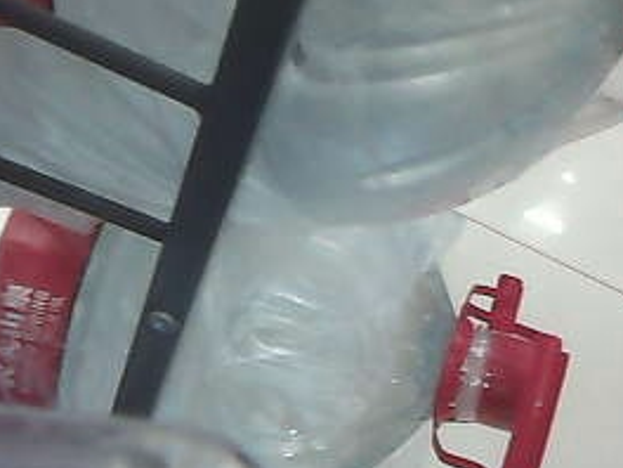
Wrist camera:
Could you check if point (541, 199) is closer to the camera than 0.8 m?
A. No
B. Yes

A

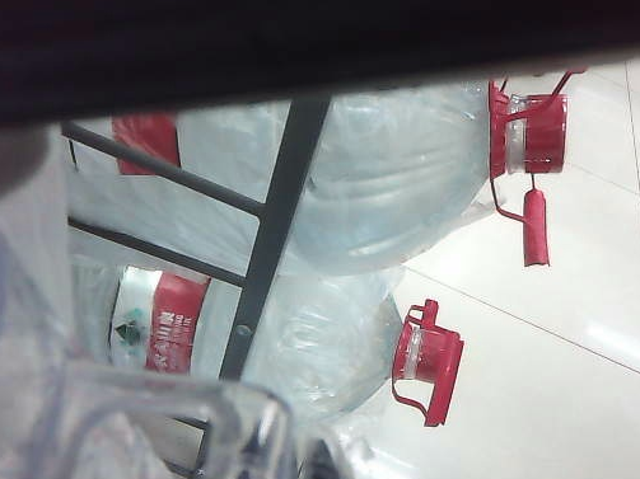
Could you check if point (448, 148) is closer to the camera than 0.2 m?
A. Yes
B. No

B

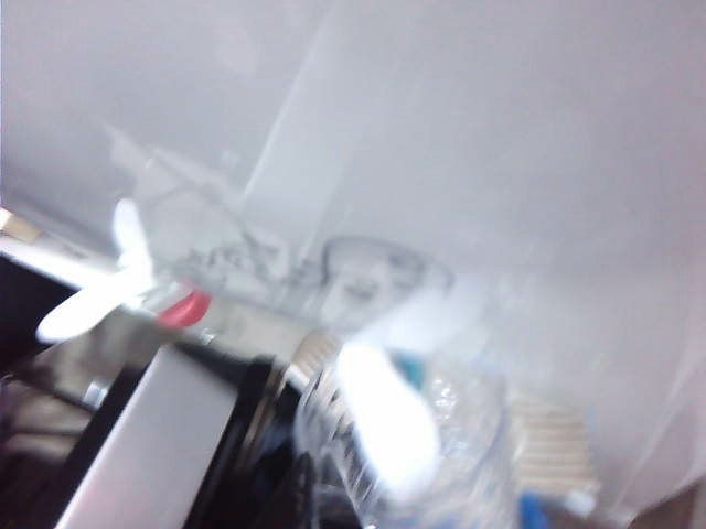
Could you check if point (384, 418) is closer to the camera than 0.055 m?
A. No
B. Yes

A

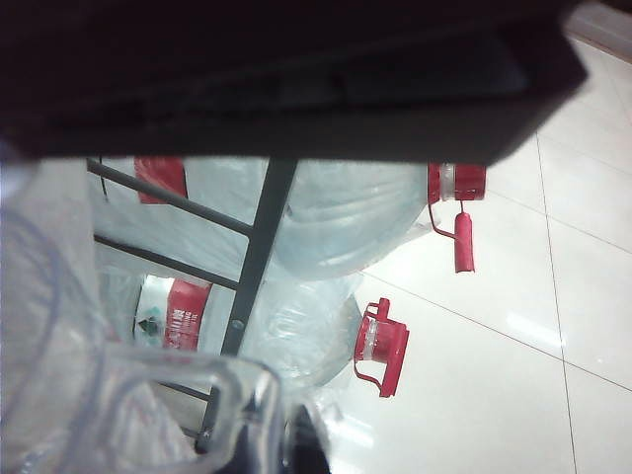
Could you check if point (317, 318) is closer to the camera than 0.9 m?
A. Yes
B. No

A

